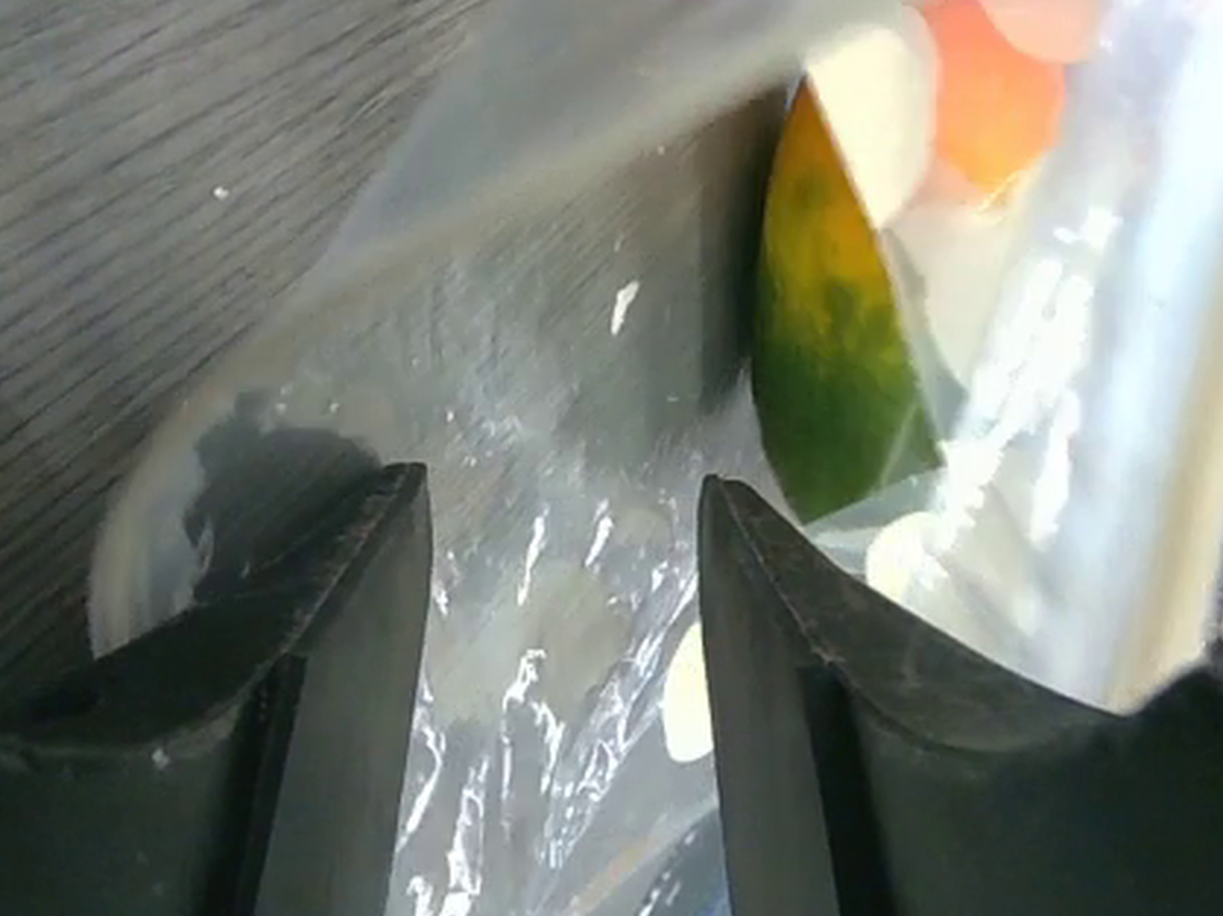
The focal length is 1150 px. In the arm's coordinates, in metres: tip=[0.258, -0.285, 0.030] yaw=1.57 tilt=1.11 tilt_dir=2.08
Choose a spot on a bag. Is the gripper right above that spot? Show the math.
Bag: pixel (525, 314)
Where the gripper would land: (441, 456)
Gap right in the image ≈ 0.021 m
Gap up in the image ≈ 0.014 m
Image right, in the arm's axes = (cos(yaw), sin(yaw)) = (cos(1.57), sin(1.57)) = (0.001, 1.000)
Image up, in the arm's axes = (-sin(yaw), cos(yaw)) = (-1.000, 0.001)
Move = gap right · image right + gap up · image up = 0.021 · (0.001, 1.000) + 0.014 · (-1.000, 0.001) = (-0.014, 0.021) m
New position = tip + move = (0.258, -0.285) + (-0.014, 0.021) = (0.244, -0.264) m
Distance to move = √((-0.014)² + 0.021²) = 0.025 m
Lined up (within 0.02 m)? 0.025 ≥ 0.02, so no
